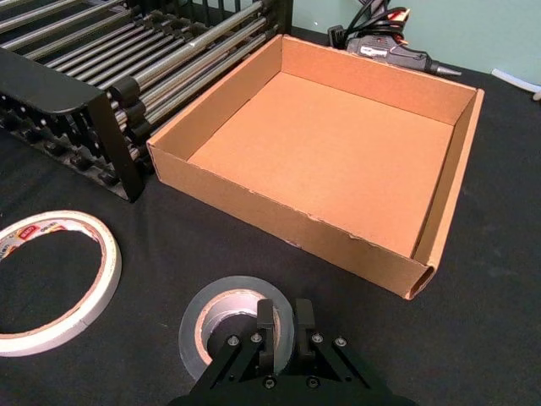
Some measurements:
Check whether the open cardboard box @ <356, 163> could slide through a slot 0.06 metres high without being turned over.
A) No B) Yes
B
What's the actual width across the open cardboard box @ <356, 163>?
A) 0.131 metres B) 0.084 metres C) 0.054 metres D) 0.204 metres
D
